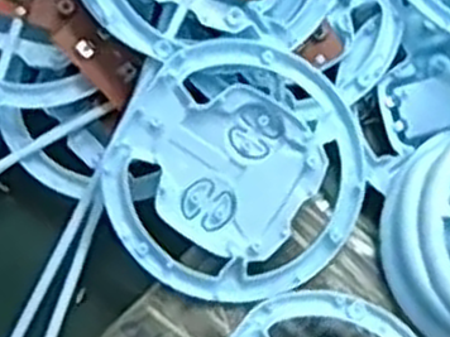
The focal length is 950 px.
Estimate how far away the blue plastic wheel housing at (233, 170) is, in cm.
39.3
